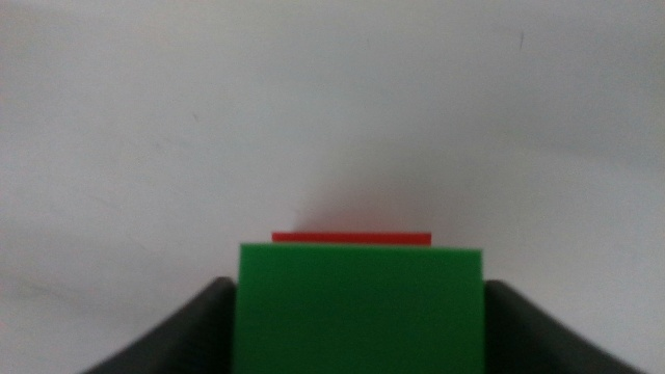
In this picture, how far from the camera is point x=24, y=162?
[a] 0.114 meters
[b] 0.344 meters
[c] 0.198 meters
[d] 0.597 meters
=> [c]
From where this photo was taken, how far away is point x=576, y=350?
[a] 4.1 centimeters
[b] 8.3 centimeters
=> [b]
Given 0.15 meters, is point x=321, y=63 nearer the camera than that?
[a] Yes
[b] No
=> [b]
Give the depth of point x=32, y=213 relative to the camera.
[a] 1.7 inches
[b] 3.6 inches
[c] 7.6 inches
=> [c]
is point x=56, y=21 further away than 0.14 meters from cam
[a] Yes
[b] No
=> [a]
